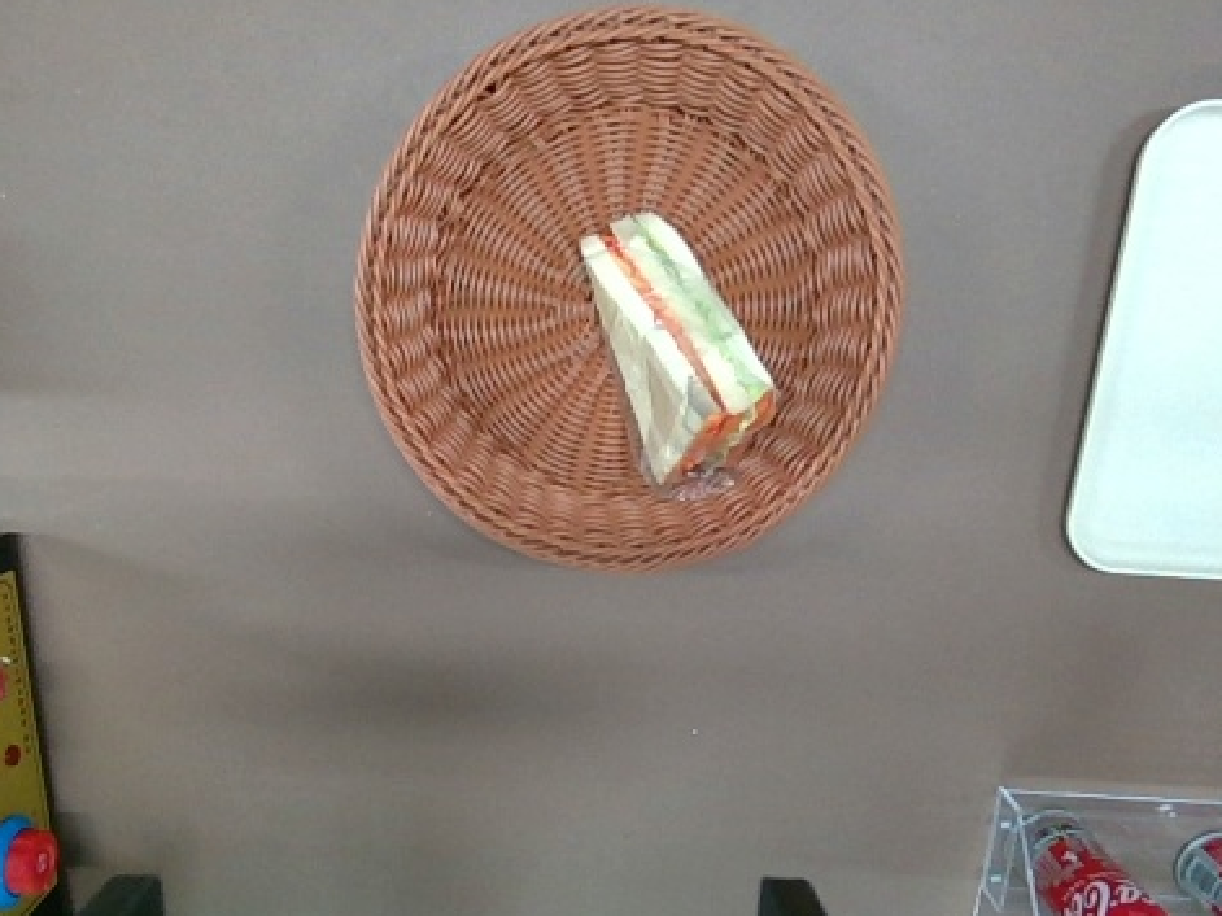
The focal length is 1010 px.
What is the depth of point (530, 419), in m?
0.602
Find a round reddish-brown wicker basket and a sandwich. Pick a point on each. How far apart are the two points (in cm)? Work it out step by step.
Round reddish-brown wicker basket: pixel (483, 325), depth ~ 59.0 cm
Sandwich: pixel (678, 354), depth ~ 49.3 cm
Difference across the image ~ 10.8 cm
Depth difference = 59.0 - 49.3 = 9.7 cm
Distance = sqrt(difference across the image**2 + depth difference**2) = sqrt(10.8**2 + 9.7**2) = 14.5 cm
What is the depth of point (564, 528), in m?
0.586
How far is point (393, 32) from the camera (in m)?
0.557
